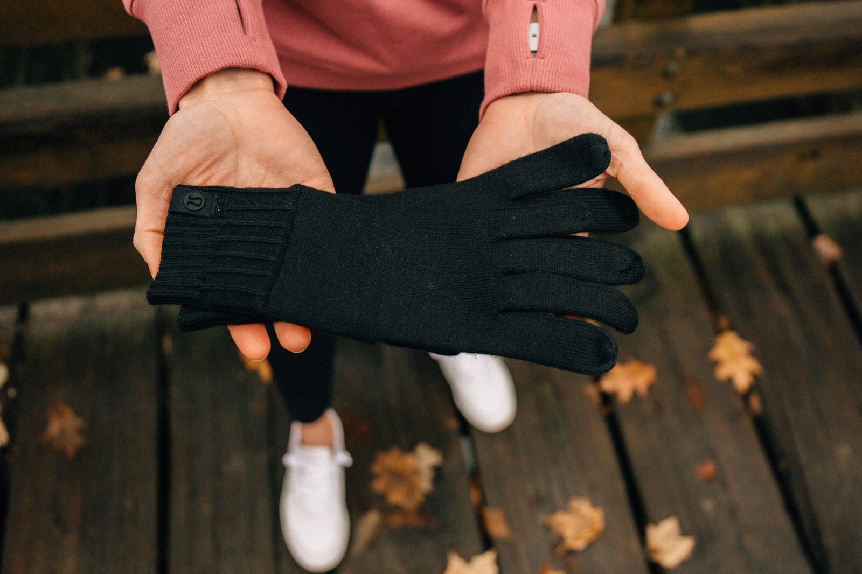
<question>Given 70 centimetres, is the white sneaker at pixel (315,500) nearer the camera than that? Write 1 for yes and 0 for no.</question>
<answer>0</answer>
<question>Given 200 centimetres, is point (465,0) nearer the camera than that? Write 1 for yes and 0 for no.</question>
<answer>1</answer>
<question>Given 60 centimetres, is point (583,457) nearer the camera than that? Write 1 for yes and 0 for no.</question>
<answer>0</answer>
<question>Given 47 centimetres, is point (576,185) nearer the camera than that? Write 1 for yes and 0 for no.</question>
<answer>0</answer>
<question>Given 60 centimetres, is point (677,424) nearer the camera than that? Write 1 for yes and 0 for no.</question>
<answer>0</answer>
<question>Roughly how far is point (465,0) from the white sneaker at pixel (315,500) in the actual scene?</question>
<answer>60.8 centimetres</answer>
